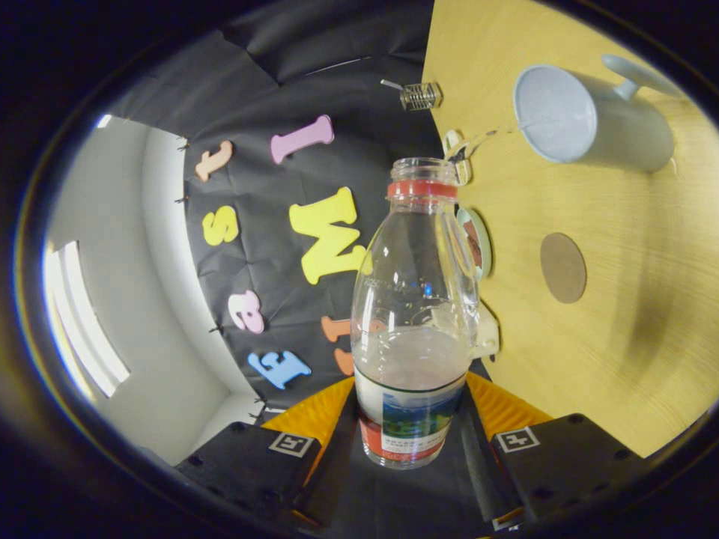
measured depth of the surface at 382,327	91 millimeters.
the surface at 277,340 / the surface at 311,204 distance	690 millimeters.
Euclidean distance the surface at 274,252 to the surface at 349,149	521 millimeters.
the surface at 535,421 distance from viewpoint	61 millimeters.
